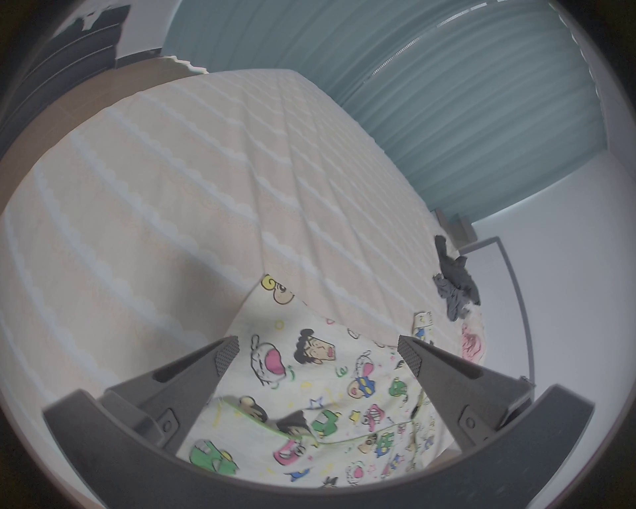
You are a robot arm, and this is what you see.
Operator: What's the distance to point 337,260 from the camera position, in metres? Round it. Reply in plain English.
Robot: Close to 0.29 metres.
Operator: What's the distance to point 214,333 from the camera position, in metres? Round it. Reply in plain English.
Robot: Close to 0.14 metres.
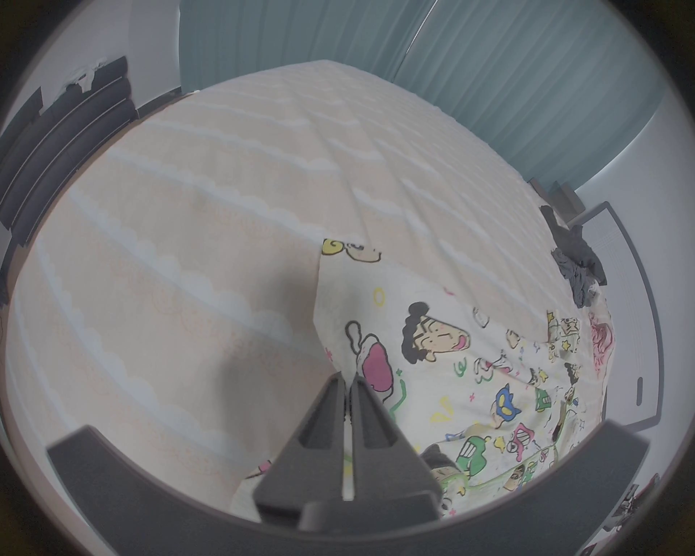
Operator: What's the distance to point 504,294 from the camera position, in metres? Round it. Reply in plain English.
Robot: Close to 0.20 metres.
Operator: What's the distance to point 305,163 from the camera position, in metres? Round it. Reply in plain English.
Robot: Close to 0.18 metres.
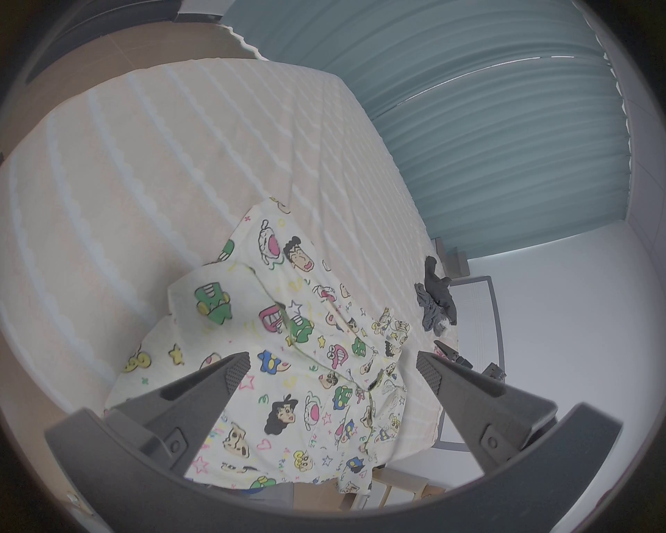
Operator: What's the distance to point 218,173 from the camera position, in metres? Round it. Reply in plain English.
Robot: Close to 0.22 metres.
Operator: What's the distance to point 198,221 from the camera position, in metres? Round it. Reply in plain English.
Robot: Close to 0.19 metres.
